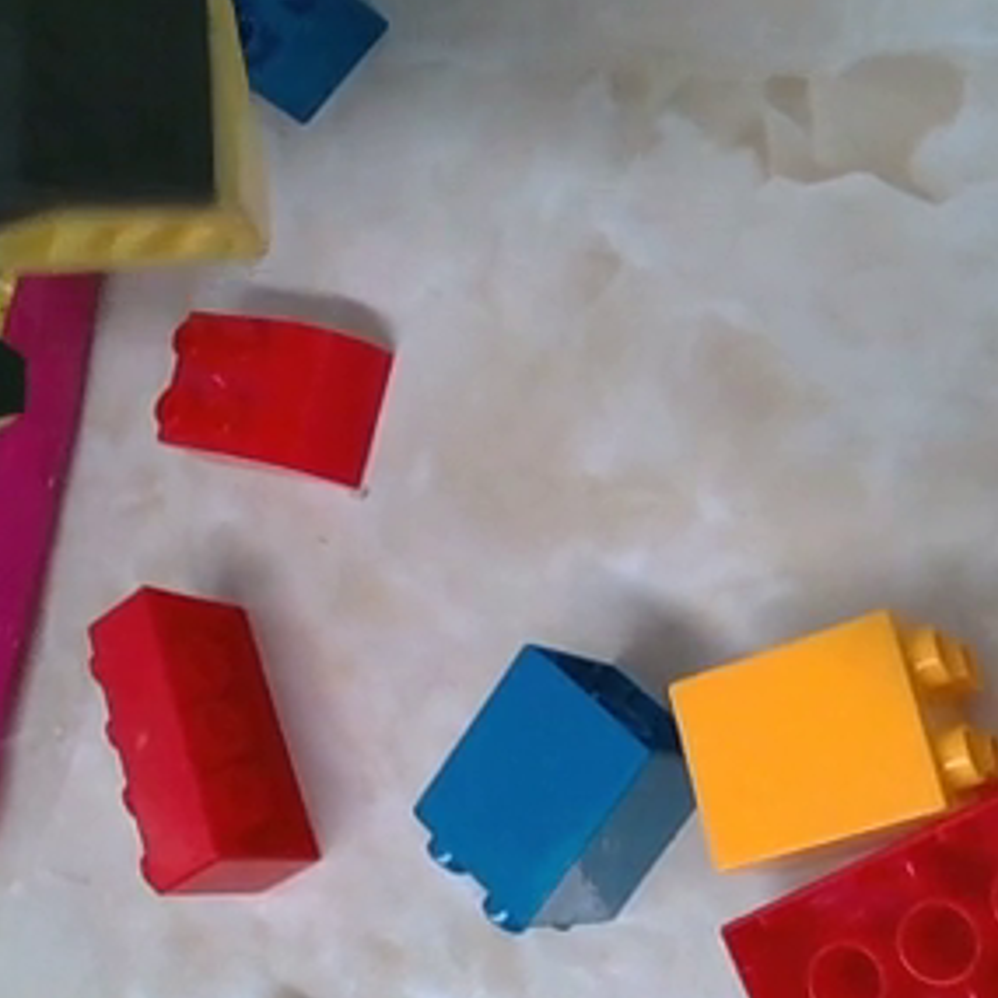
- A sideways reach starts at the blue lego seen at x=555, y=803 and ends at the yellow lego seen at x=828, y=740. Which image direction is that, left or right?
- right
- If the picture were gradually cropped from its left side, which of the yellow lego seen at x=828, y=740 or the blue lego seen at x=555, y=803 would survive longer?
- the yellow lego
